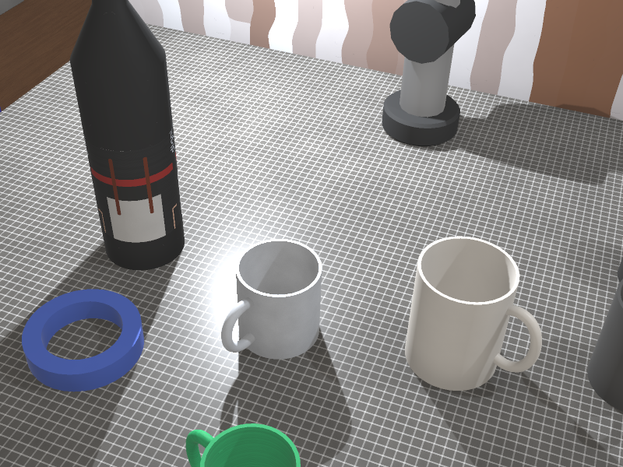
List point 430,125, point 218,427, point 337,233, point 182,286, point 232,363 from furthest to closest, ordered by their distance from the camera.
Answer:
point 430,125 > point 337,233 > point 182,286 > point 232,363 > point 218,427

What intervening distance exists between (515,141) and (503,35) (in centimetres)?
15.8

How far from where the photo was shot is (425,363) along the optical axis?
73.3cm

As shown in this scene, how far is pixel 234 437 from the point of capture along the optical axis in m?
0.584

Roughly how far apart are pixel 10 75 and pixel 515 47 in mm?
2046

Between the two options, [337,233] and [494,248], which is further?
[337,233]

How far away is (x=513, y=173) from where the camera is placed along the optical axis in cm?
101.2

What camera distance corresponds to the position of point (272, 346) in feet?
2.466

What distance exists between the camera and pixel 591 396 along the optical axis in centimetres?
73.7

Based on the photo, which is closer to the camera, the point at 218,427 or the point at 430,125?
the point at 218,427

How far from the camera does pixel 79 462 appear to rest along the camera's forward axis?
0.669 metres

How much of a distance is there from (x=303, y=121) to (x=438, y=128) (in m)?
0.190

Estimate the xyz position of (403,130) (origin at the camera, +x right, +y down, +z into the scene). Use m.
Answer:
(0.122, -0.137, 1.044)

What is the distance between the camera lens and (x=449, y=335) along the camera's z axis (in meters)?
0.695

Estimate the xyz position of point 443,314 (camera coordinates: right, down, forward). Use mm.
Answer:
(114, 70, 683)

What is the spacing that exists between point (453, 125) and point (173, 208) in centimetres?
41.8

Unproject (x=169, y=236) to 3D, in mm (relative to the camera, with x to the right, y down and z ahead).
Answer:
(-152, 3, 845)

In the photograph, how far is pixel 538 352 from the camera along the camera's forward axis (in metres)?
0.693

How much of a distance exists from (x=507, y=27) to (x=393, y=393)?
0.602m

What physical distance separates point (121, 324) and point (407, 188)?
1.298ft

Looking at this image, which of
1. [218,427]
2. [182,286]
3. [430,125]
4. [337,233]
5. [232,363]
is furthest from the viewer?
[430,125]

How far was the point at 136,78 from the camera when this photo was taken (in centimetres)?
71.3
